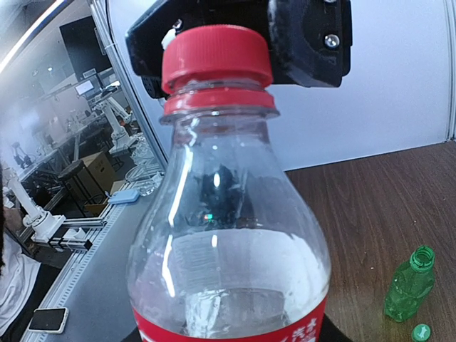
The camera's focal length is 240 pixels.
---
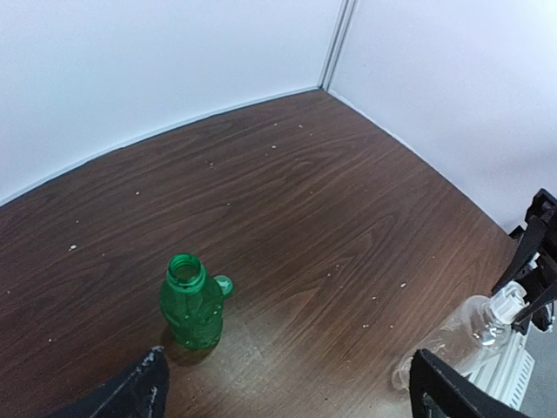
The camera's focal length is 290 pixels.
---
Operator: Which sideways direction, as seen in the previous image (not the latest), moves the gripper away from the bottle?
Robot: left
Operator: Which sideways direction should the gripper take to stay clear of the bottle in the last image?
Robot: right
